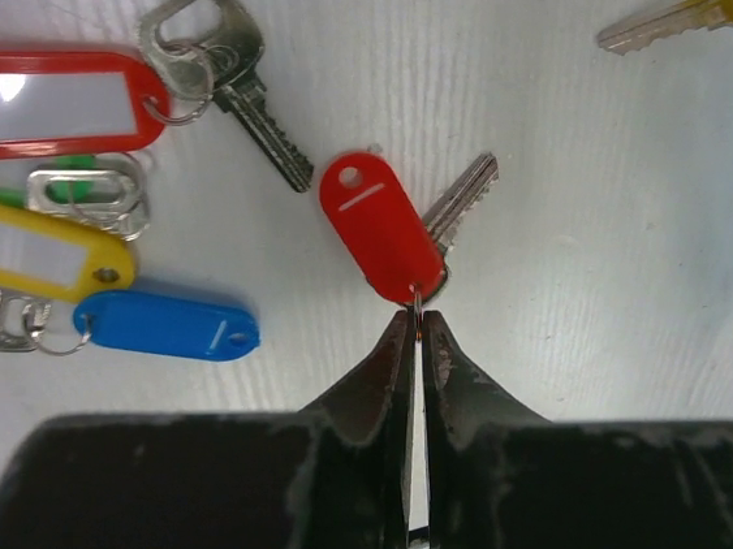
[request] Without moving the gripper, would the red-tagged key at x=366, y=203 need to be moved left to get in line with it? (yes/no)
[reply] No.
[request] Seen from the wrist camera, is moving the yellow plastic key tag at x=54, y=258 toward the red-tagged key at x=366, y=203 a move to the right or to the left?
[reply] Right.
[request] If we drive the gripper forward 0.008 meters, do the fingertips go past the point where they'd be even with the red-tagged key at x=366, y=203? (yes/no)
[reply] No.
